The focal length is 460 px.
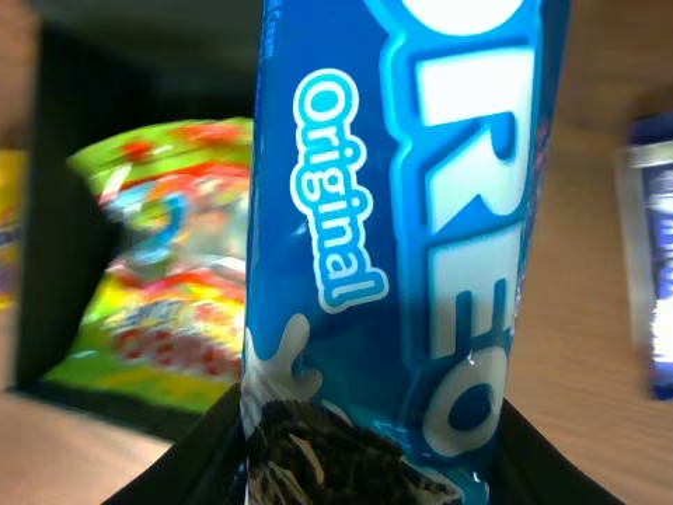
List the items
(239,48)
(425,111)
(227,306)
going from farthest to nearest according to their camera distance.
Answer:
(227,306)
(239,48)
(425,111)

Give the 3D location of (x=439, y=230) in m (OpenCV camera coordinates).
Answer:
(0.015, -0.003, 0.066)

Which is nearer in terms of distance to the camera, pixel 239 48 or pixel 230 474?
pixel 230 474

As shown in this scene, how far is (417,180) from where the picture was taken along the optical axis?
6.6 centimetres

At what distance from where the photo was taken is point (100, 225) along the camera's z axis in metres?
0.263

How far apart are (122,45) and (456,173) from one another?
0.705 feet

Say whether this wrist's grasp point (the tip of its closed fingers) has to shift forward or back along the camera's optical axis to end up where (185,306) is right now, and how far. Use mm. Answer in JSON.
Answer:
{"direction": "forward", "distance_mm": 173}

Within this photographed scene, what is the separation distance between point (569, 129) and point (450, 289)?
8.20 inches

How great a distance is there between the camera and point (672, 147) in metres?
0.205

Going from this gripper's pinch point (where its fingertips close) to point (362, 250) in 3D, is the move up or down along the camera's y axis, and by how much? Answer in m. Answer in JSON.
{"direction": "up", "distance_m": 0.035}

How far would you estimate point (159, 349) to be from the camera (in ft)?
0.892

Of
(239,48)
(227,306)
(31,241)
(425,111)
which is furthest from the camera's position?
(227,306)

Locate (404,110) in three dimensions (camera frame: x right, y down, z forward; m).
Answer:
(0.010, -0.021, 0.066)

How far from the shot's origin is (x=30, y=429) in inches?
13.15

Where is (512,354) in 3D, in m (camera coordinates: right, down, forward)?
(0.101, 0.058, 0.257)

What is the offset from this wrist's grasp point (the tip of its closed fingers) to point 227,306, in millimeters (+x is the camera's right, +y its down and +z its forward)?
(-65, -4, 166)

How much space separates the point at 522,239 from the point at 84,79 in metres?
0.237

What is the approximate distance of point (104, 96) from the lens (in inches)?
9.62

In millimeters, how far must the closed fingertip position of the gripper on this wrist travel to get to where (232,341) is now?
180

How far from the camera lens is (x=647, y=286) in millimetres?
236

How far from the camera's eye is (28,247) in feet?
0.724

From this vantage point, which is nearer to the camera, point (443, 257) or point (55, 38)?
point (443, 257)

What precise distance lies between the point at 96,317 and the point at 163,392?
5.8 centimetres

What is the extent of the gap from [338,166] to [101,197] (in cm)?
22.8

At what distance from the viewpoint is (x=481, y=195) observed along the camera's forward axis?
66 millimetres

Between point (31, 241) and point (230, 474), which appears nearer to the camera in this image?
point (230, 474)
